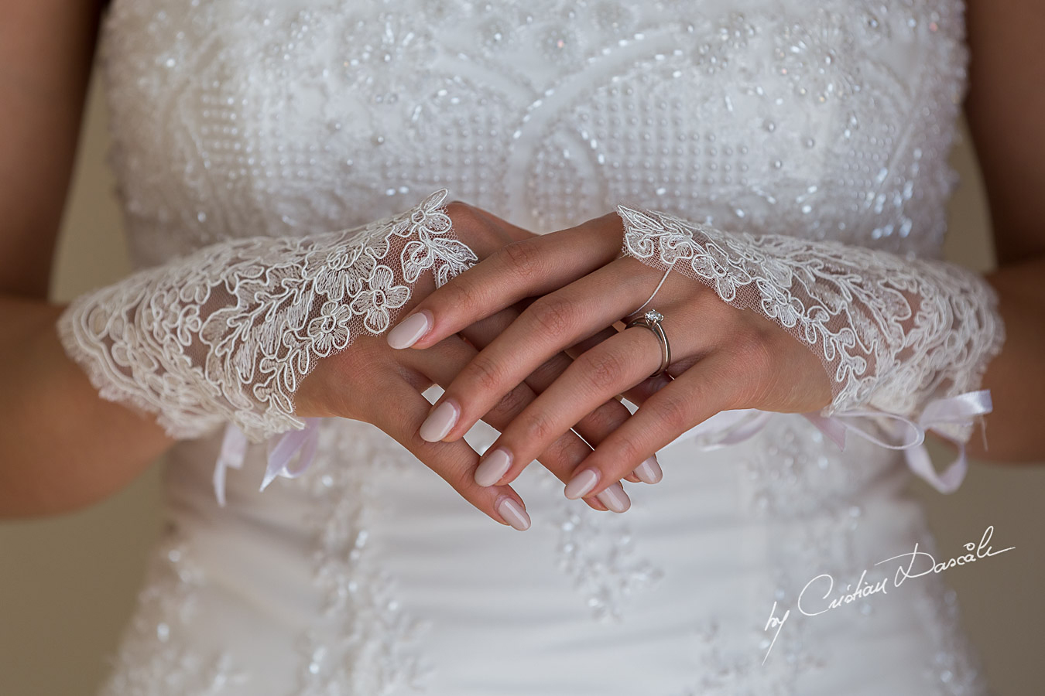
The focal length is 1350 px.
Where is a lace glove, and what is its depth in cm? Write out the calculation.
Pixel: (252, 320)
Edges: (92, 377), (465, 245)
Size in pixels = sqrt((465 - 92)^2 + (377 - 245)^2) = 396 px
Actual size: about 14.5 cm
Depth = focal length * actual size / size in pixels = 1350 * 14.5 / 396 = 49.4 cm
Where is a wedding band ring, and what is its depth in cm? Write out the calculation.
Pixel: (659, 332)
Edges: (645, 312), (666, 368)
Size in pixels = sqrt((666 - 645)^2 + (368 - 312)^2) = 60 px
Actual size: about 2.0 cm
Depth = focal length * actual size / size in pixels = 1350 * 2.0 / 60 = 45.0 cm
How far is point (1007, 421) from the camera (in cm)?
57.5
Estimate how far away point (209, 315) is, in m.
0.498
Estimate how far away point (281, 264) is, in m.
0.494
